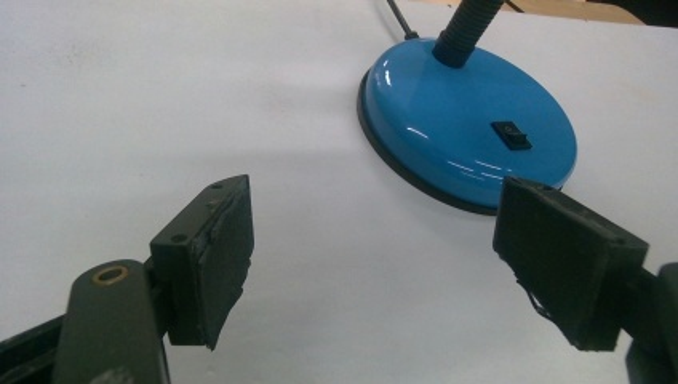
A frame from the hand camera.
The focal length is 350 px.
> What's the as-the-crow-flies distance from the surface at (335, 92) to the small black rocker switch at (512, 133)? (Use 'not visible' if it's out of view.)
109mm
> What is the distance between the camera and the surface at (71, 191)?
143mm
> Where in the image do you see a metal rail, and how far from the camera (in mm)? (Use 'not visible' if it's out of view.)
not visible
> Report the depth value at the surface at (123, 111).
175mm
